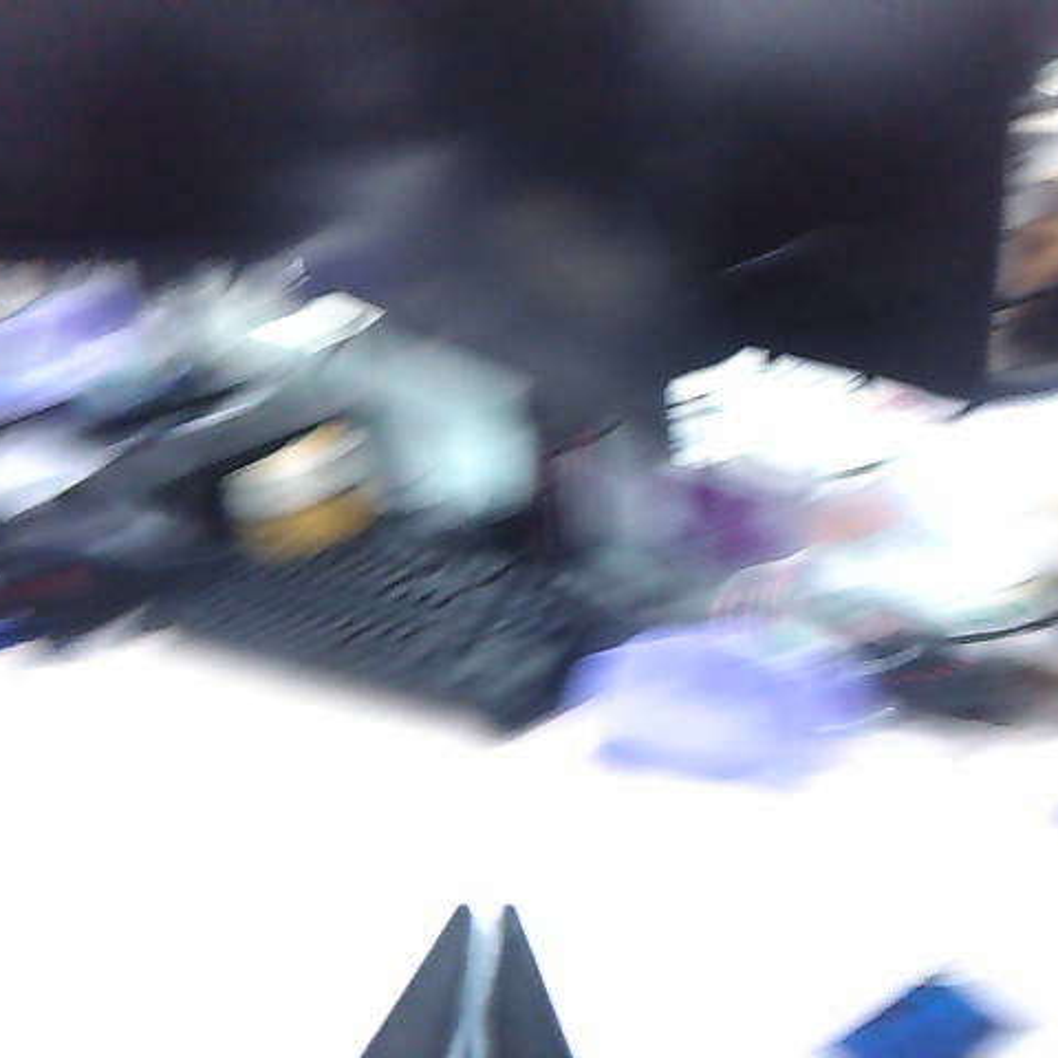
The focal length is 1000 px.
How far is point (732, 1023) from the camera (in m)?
0.510
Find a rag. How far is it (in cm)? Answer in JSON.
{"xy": [721, 695], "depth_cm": 71.0}
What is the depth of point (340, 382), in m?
1.081
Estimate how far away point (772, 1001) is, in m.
0.520
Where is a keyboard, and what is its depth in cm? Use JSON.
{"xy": [389, 618], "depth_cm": 79.3}
